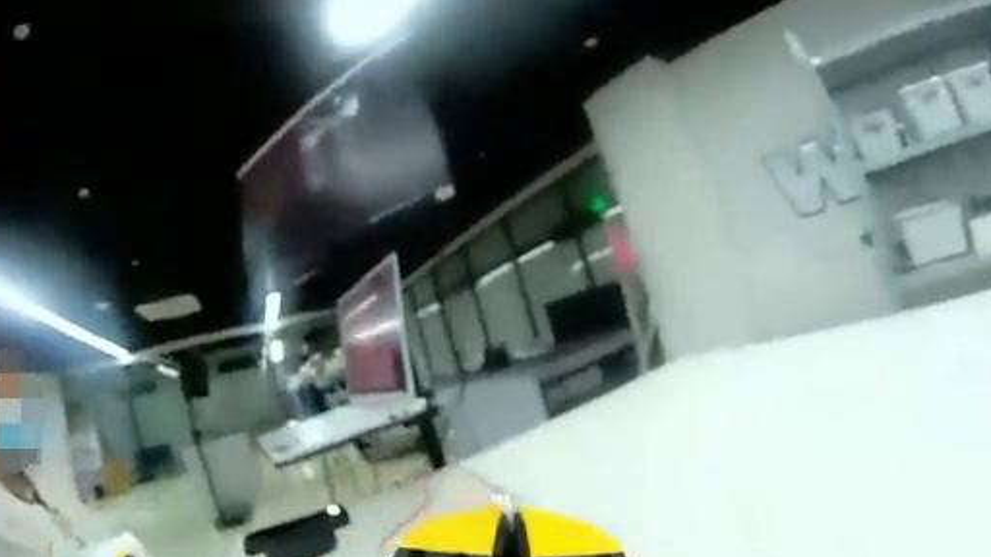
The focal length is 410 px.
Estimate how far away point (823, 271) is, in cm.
199.6
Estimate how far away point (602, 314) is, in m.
3.024
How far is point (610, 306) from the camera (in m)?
2.966
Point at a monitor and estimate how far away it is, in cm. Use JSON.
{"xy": [370, 308], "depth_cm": 74.8}
